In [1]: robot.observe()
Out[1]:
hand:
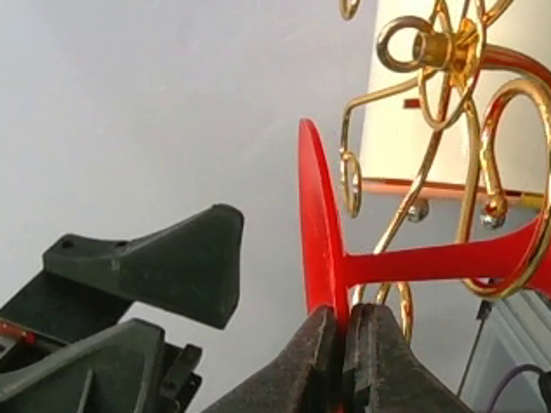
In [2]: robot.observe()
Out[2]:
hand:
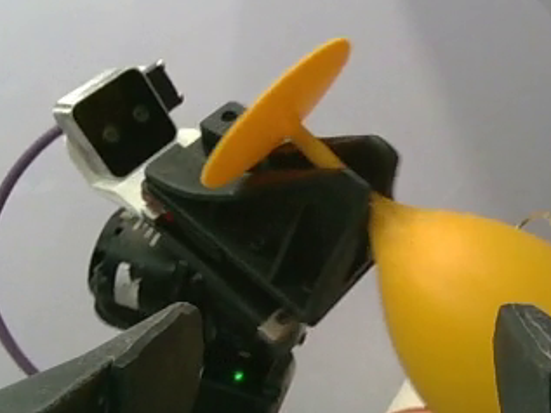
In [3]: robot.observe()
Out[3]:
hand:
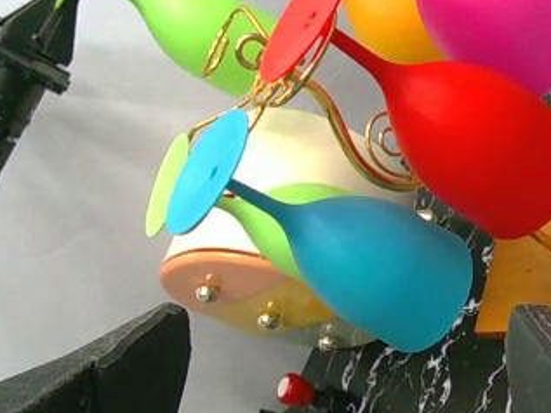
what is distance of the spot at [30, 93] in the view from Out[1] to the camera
~0.664 metres
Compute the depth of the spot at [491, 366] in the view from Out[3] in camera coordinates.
~0.593 metres
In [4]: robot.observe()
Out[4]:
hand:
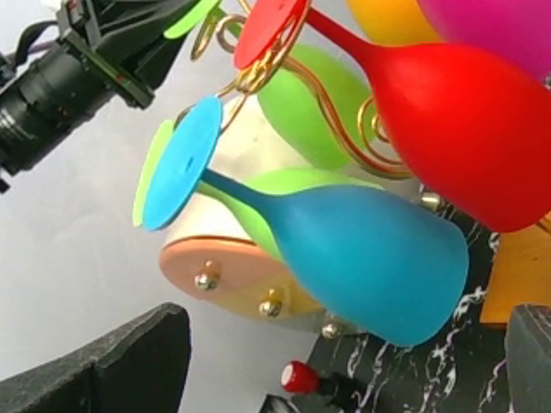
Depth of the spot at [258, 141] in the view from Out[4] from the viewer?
~0.653 metres
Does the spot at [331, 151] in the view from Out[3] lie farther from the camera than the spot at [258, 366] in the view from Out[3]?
no
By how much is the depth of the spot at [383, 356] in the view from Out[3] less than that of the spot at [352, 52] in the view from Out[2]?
0.148 metres
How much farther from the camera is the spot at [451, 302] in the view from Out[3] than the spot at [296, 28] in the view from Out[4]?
0.106 metres
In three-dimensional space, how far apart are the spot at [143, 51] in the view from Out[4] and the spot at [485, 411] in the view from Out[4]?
~0.399 metres
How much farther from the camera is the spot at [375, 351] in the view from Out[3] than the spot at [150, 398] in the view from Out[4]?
0.638 metres
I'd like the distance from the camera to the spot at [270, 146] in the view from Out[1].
~0.711 metres
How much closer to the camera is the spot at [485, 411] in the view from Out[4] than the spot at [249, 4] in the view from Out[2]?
0.318 metres
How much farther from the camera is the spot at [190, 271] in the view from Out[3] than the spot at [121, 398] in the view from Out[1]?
0.414 metres
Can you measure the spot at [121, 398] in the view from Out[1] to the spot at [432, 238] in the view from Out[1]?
~0.569 metres
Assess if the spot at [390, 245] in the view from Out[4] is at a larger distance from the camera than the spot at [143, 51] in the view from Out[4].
no
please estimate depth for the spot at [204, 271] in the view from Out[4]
~0.666 metres
